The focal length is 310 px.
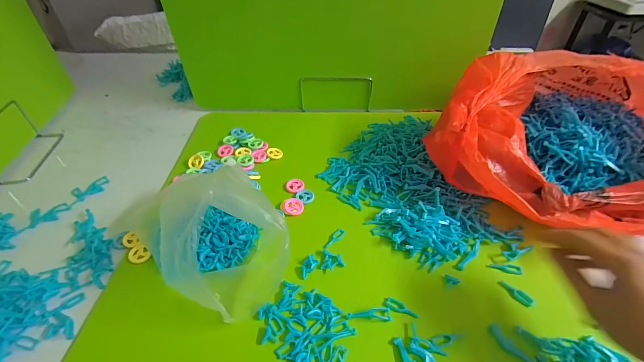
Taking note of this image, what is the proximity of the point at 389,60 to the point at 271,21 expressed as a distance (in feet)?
1.01

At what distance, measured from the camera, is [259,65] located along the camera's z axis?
699 millimetres

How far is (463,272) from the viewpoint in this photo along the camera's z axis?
0.40 m

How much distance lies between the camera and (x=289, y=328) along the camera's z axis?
349mm

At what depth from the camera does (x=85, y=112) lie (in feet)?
2.14

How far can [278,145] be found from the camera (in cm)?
58.6

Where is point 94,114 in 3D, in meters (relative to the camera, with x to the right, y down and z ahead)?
(-0.474, -0.138, 0.649)

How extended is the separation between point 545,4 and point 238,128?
1289 millimetres

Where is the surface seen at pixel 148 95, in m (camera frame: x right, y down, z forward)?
(-0.401, -0.199, 0.724)

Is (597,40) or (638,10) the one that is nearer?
(638,10)

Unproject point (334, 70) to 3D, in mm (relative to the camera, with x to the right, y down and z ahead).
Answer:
(32, -279, 786)

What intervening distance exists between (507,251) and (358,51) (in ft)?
1.87

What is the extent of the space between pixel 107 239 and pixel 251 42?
468 mm

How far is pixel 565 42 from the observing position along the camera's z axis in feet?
4.45

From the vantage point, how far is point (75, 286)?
38.7 cm

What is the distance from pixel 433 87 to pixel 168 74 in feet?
2.18

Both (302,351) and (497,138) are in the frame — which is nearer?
(302,351)

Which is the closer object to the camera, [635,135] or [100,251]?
[100,251]

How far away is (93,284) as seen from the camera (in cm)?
39.4

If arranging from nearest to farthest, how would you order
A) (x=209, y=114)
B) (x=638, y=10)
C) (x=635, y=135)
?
1. (x=635, y=135)
2. (x=209, y=114)
3. (x=638, y=10)

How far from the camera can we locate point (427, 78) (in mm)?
805

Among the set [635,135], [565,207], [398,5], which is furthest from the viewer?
[398,5]

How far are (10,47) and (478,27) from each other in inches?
36.34
